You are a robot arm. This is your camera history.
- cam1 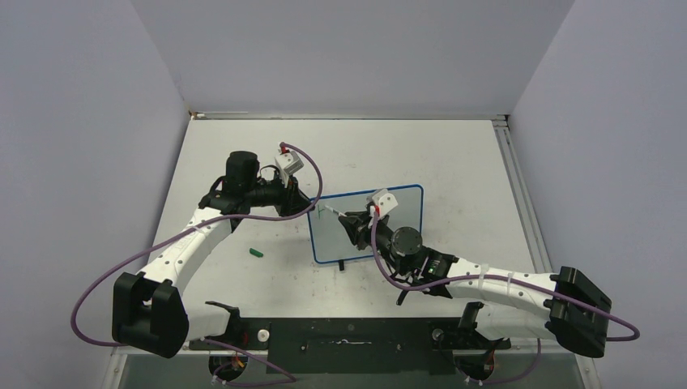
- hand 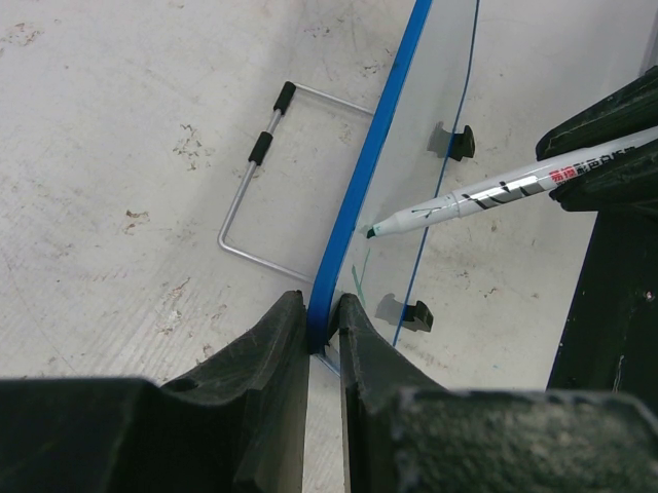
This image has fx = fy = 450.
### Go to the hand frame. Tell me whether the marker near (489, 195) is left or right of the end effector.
Right

